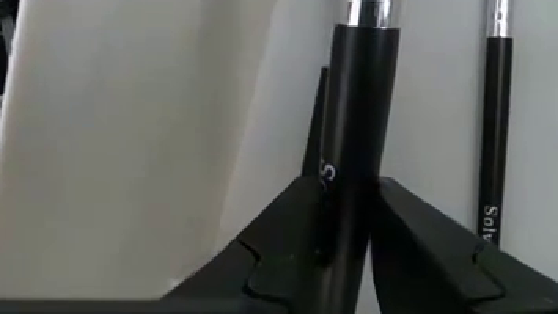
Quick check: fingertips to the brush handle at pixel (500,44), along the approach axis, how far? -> Approx. 0.026 m.
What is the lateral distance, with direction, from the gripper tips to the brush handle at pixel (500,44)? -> Best guess: 0.039 m right.
